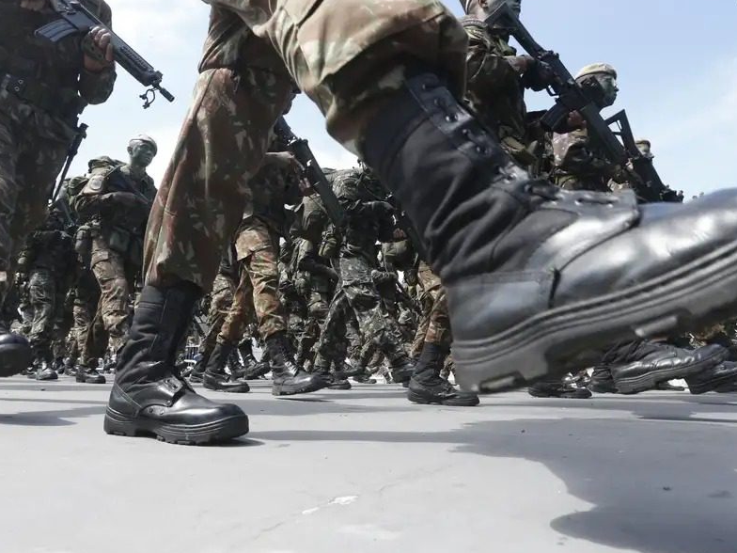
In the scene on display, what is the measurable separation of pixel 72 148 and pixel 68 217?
468cm

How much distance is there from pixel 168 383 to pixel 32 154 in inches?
64.8

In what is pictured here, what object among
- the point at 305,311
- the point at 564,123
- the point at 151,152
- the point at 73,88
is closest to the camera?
the point at 73,88

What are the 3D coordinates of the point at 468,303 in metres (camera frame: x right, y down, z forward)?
(0.11, 0.03, 0.72)

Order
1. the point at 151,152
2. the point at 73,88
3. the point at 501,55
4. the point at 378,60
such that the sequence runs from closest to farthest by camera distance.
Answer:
the point at 378,60 < the point at 73,88 < the point at 501,55 < the point at 151,152

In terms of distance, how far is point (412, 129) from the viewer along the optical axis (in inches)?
30.4

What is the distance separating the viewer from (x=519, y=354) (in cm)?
66

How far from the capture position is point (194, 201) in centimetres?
147

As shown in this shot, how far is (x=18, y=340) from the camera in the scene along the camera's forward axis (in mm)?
1777

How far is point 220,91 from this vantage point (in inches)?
56.7

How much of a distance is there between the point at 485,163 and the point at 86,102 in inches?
101

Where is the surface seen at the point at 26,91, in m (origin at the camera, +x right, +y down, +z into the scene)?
(-1.29, -0.70, 2.46)

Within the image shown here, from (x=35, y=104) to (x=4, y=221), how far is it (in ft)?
1.92

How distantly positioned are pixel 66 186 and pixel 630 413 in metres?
6.20

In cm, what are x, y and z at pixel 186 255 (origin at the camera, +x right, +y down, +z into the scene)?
(-40, -5, 147)

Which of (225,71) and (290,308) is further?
(290,308)

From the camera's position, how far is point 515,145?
3.76 meters

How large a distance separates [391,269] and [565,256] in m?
5.34

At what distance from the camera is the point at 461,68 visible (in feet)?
2.72

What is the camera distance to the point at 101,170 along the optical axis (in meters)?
5.96

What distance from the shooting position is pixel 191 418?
1.34 m

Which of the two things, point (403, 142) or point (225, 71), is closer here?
point (403, 142)

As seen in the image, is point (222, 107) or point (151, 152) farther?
point (151, 152)
